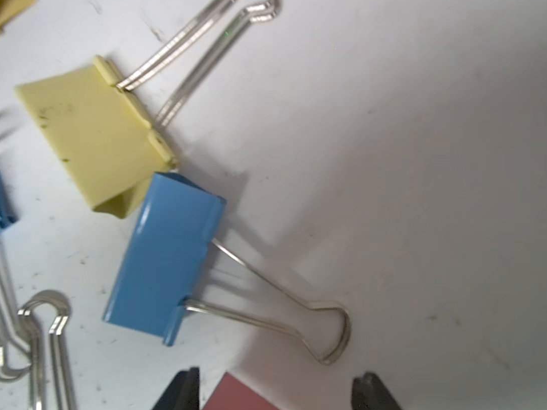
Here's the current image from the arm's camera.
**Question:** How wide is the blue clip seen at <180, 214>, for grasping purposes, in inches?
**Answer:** Maybe 1.0in.

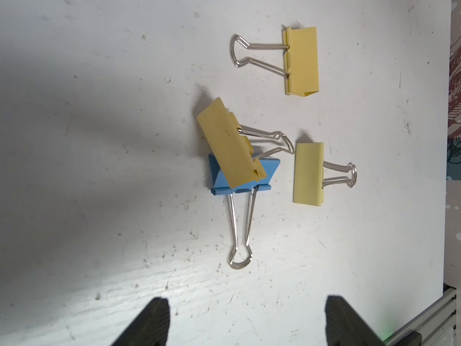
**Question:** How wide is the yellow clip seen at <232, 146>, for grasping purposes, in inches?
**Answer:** Maybe 0.8in.

